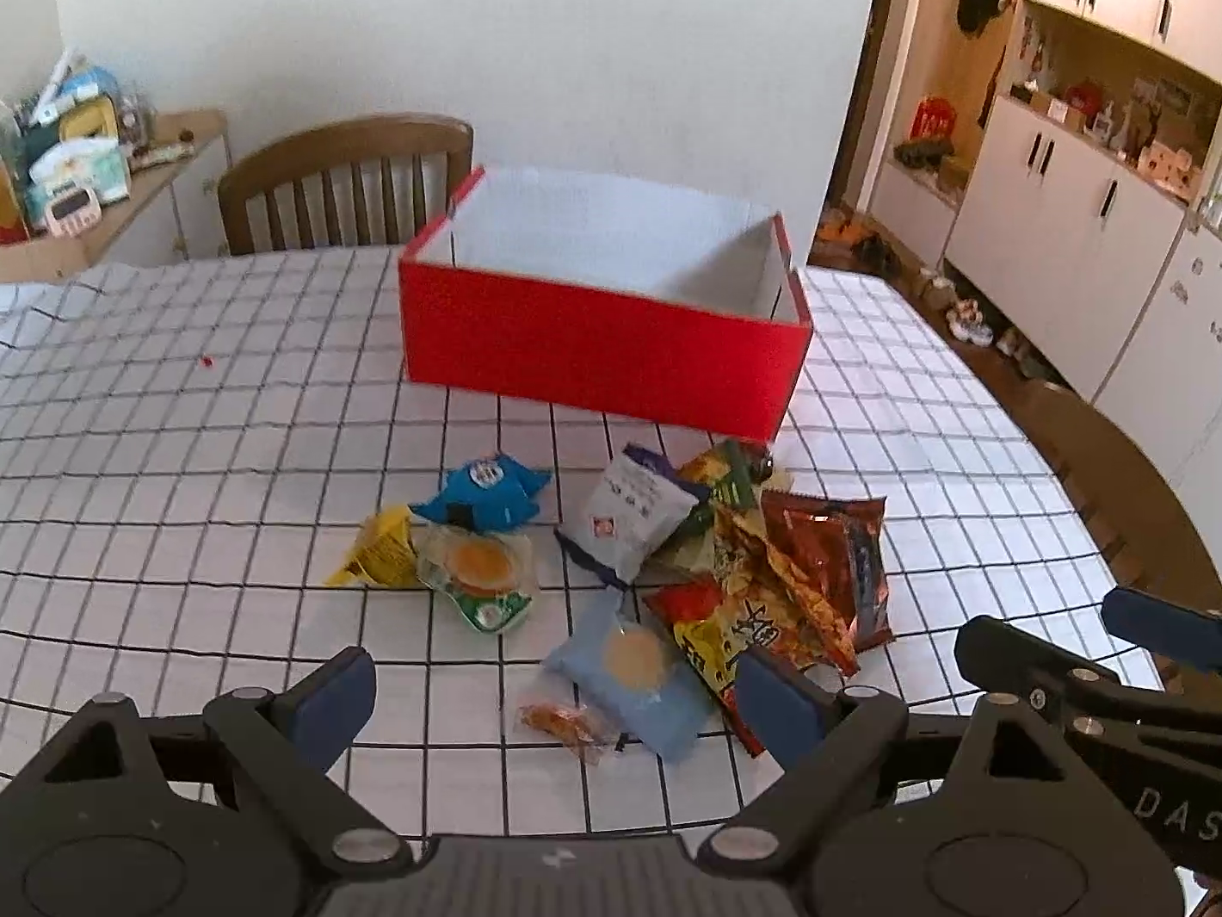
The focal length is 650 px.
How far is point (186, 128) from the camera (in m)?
0.895
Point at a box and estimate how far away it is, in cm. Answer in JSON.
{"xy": [613, 294], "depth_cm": 38.2}
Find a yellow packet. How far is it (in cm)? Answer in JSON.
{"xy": [383, 554], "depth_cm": 33.1}
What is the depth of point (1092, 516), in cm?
53.3
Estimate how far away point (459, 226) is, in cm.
50.1
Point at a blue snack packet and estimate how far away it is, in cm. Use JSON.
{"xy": [488, 497], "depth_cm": 33.9}
